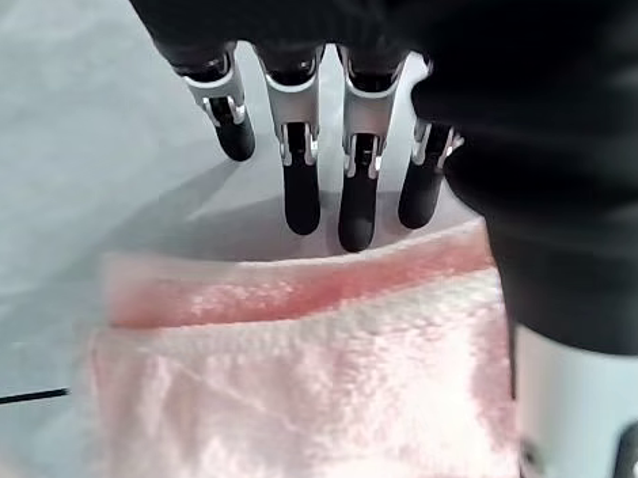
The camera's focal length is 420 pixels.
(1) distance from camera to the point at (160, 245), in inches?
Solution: 9 in
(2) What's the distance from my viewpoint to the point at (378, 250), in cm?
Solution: 16 cm
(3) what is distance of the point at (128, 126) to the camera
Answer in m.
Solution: 0.22 m
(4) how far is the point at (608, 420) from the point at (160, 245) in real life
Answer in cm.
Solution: 20 cm
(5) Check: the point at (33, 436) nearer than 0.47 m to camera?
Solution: Yes
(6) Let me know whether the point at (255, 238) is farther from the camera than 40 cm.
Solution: No
